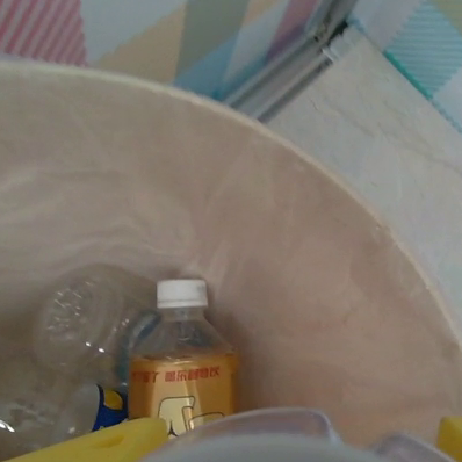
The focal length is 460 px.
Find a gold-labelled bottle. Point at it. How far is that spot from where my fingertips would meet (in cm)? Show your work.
Where the fingertips would meet: pixel (302, 440), depth ≈ 9.3 cm
Gold-labelled bottle: pixel (182, 365), depth ≈ 25.0 cm
Forward = object depth − fingertip depth = 25.0 − 9.3 = 15.7 cm
Right of the fingertips ≈ -6.4 cm
Down from the fingertips ≈ 1.8 cm
Total distance = √(forward² + right² + down²) = √(15.7² + (-6.4)² + 1.8²) = 17.0 cm
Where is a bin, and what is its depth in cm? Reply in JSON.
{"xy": [66, 167], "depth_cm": 17.0}
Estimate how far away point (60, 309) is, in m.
0.281
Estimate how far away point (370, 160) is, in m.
0.531
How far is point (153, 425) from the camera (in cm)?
8.5
